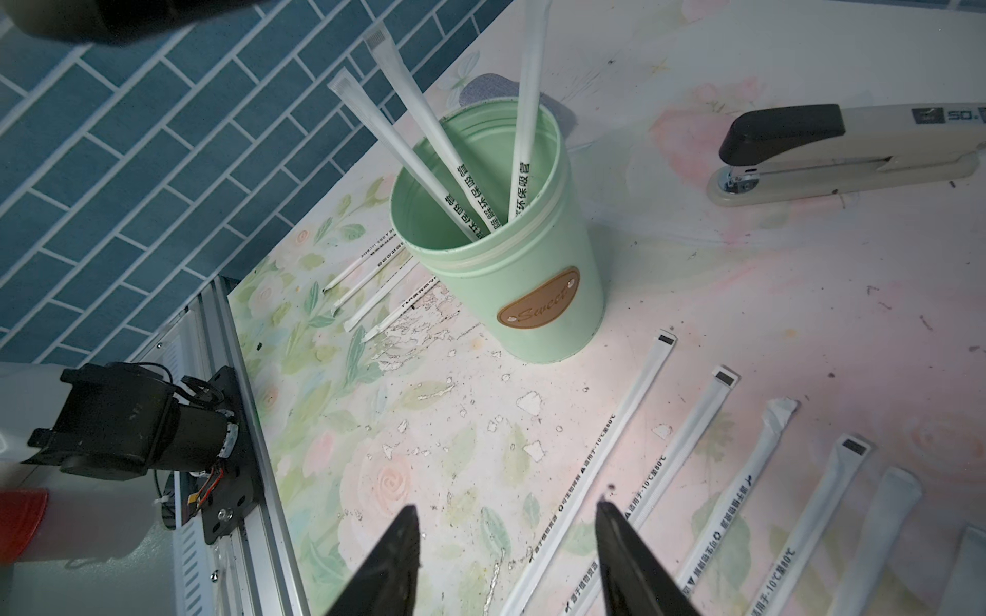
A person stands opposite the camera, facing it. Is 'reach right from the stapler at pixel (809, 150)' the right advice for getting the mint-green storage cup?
Yes
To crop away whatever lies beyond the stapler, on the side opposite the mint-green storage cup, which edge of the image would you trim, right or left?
Right
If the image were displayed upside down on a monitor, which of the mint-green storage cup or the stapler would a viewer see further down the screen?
The stapler
